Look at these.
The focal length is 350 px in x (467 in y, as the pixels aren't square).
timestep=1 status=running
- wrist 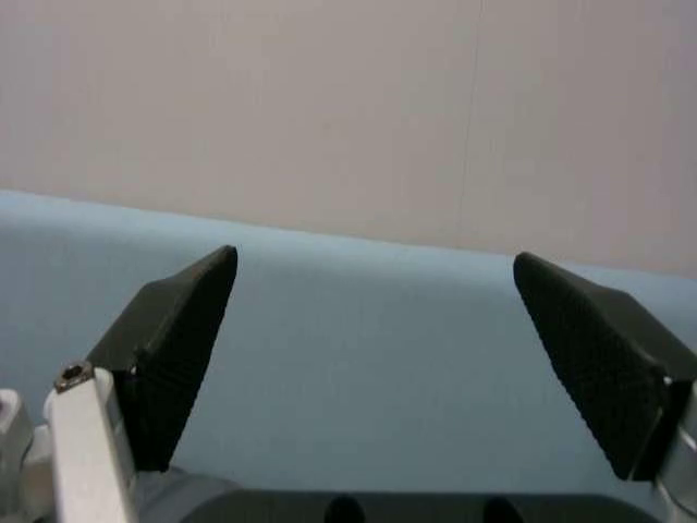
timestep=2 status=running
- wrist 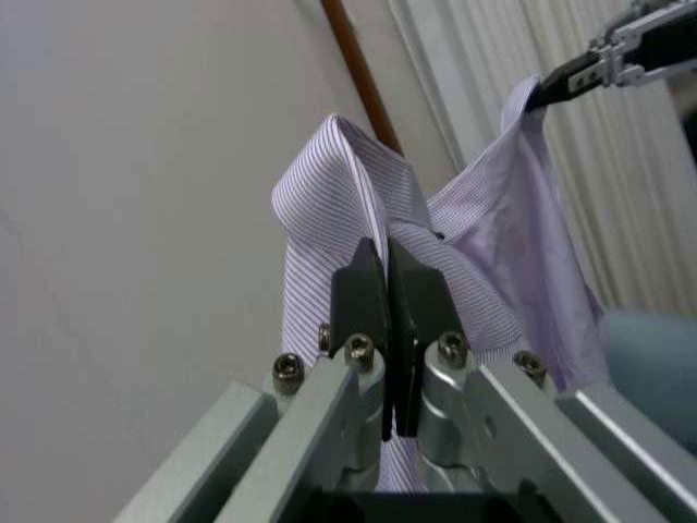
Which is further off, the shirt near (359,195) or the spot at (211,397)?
spot at (211,397)
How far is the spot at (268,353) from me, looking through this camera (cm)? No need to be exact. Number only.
69
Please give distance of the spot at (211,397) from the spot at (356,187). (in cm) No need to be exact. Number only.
54
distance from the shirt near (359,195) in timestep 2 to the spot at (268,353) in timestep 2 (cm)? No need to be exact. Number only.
58
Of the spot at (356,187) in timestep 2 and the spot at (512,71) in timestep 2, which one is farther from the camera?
spot at (512,71) in timestep 2
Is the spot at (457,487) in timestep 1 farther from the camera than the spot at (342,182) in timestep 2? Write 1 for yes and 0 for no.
1
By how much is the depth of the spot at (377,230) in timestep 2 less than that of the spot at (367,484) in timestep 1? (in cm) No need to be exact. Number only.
53
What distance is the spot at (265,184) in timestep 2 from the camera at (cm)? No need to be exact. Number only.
74
